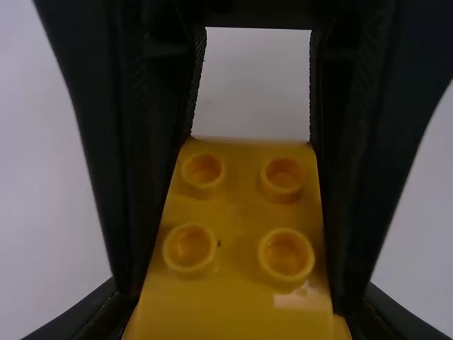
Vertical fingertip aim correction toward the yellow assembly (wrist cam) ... up
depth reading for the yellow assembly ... 2.2 inches
